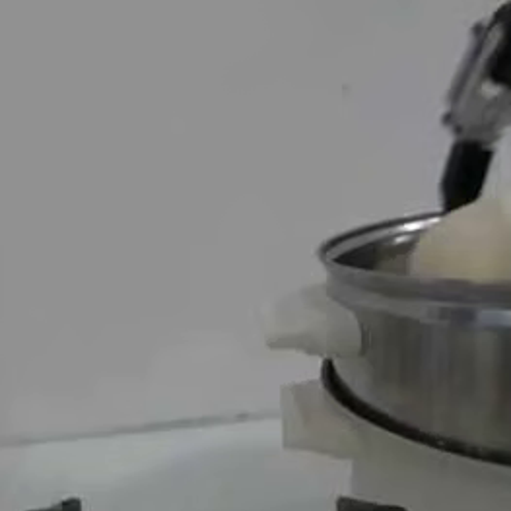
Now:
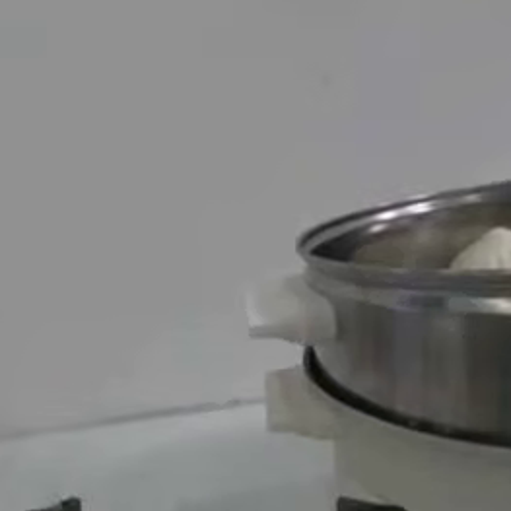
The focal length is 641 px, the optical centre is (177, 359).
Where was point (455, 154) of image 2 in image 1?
hidden
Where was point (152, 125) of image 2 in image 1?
[166, 131]
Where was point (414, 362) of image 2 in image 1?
[445, 378]
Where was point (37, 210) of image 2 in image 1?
[47, 214]
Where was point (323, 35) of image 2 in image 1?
[343, 44]
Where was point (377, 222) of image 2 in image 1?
[403, 233]
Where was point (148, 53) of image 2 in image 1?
[165, 58]
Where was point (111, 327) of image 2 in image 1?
[118, 335]
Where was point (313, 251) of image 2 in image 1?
[336, 259]
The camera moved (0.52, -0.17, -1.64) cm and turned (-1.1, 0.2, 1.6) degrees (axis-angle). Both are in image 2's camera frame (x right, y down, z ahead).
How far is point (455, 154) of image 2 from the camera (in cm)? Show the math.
Match in image 1: hidden, so can't triangulate
Depth by eye ≈ 62.8 cm
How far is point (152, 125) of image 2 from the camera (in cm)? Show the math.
Match in image 1: (166, 131)
Lens distortion: small
Without the rotation = (166, 131) rotated by (1.1, -0.2, -1.6) degrees = (157, 117)
Disparity in y = 117 − 125 = -8 px, too small to triangulate
Depth by eye ≈ 63.2 cm
